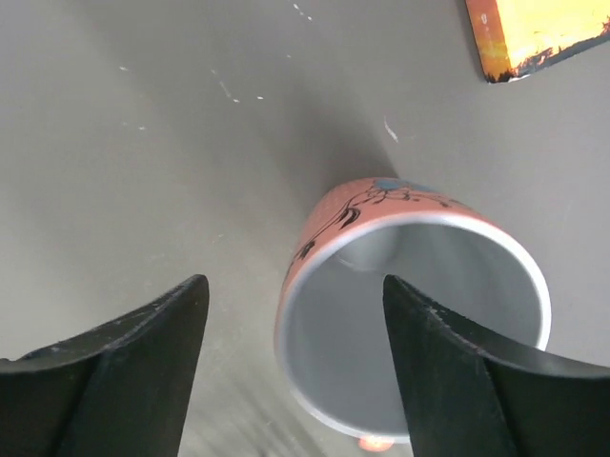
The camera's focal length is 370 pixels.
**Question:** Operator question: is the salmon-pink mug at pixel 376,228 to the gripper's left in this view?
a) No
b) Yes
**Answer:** a

